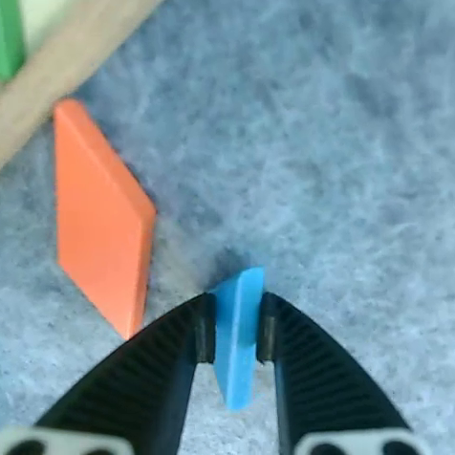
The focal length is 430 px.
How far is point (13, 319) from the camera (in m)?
0.152
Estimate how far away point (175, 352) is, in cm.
10.0
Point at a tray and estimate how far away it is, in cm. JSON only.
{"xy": [32, 87], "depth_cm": 10.2}
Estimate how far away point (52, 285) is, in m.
0.141
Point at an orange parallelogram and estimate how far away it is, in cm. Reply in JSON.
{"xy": [101, 218], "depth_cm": 11.2}
